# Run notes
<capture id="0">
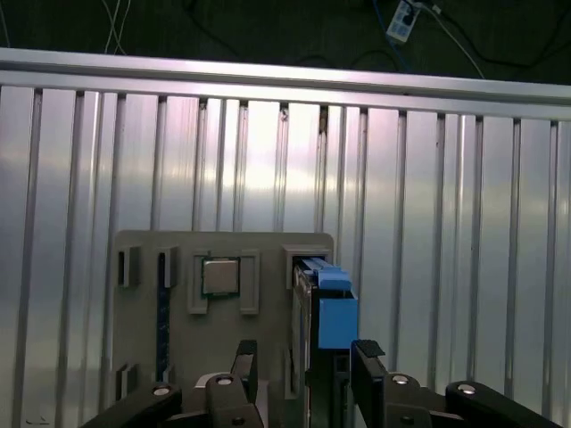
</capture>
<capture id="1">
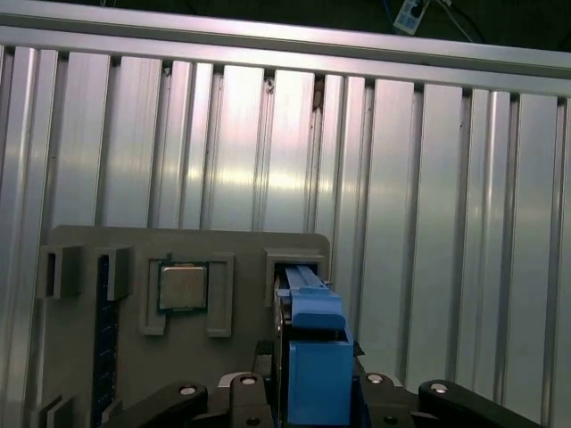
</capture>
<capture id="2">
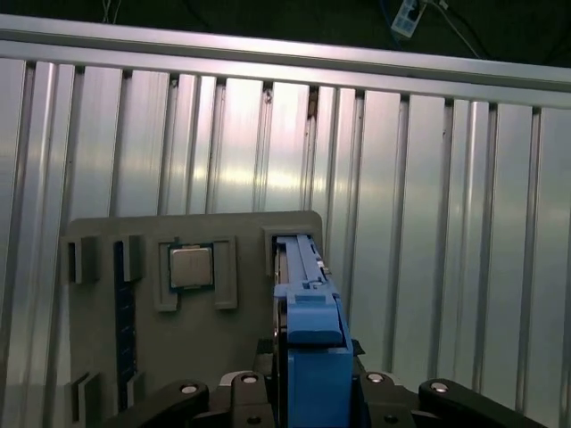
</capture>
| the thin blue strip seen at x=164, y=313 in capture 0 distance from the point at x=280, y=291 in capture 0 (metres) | 0.108 |
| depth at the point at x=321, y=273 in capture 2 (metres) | 0.166 |
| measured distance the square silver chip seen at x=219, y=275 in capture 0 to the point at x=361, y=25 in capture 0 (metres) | 1.185 |
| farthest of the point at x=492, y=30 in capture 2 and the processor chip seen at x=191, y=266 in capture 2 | point at x=492, y=30 in capture 2 |
